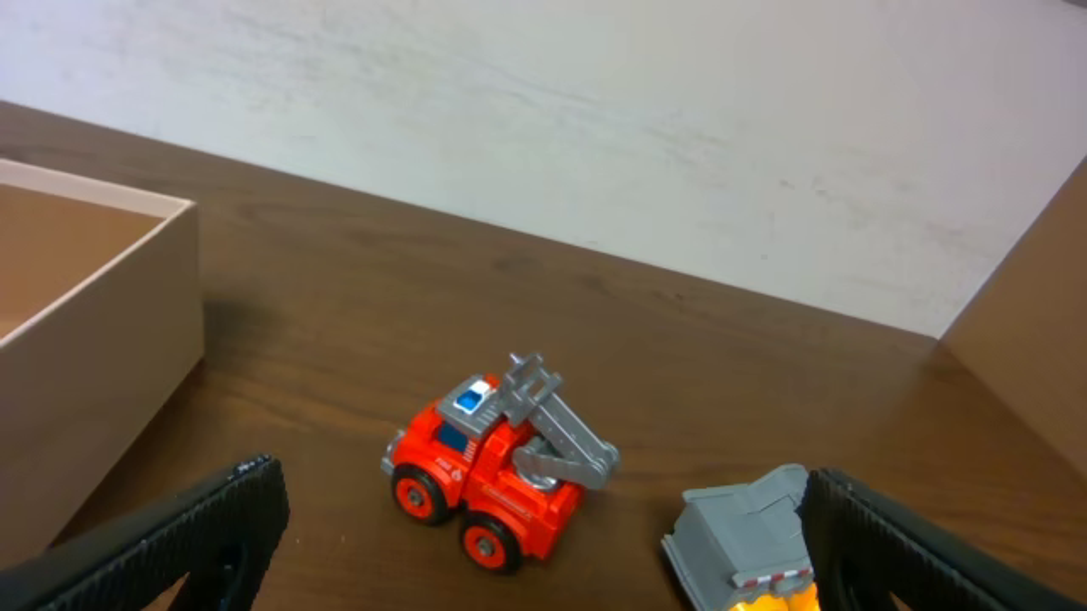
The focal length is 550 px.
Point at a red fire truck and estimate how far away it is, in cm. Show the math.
Location: (496, 455)
Endpoints: (439, 399), (561, 529)
Span in the image = √((561 - 439)² + (529 - 399)²) = 178 px
Physical span ≈ 8.2 cm
Distance from the camera = focal length × physical span / span in the image = 550 × 8.2 / 178 = 25.3 cm
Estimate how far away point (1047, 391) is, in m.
0.539
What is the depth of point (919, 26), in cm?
50.7
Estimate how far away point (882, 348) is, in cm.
60.5
